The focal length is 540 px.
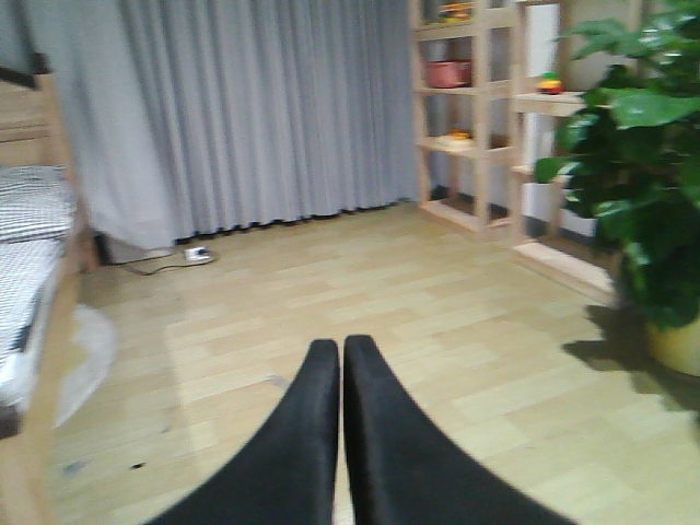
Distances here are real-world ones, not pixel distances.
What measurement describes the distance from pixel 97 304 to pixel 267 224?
1099 mm

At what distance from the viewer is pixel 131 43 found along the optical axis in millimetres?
2843

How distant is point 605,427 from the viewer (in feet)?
4.917

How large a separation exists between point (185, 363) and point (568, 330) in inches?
53.83

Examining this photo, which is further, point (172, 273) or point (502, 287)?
point (172, 273)

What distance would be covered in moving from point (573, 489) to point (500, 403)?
1.181 feet

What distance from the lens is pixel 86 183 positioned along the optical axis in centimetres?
282.6

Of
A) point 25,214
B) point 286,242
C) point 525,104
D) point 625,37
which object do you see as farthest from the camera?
point 286,242

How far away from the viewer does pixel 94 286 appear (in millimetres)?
2676

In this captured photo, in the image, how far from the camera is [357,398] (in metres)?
0.096

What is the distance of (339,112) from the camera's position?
11.122ft

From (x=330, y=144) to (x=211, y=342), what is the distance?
1810 mm

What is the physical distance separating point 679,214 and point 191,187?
2522mm

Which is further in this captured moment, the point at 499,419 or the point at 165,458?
the point at 499,419

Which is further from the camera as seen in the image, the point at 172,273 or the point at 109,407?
the point at 172,273

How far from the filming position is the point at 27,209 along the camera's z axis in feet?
6.390

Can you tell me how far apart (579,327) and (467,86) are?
1.574 meters

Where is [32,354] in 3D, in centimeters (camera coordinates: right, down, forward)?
(-67.0, 25.4, 119.6)

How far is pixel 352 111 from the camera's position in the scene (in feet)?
11.214

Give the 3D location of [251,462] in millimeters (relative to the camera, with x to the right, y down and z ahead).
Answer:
(-12, 31, 75)

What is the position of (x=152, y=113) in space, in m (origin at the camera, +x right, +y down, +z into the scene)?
(-1.016, -0.685, 2.972)

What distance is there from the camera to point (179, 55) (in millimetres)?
2952

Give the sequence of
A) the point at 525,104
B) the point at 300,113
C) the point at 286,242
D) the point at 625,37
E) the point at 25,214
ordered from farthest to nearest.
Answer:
1. the point at 300,113
2. the point at 286,242
3. the point at 525,104
4. the point at 25,214
5. the point at 625,37
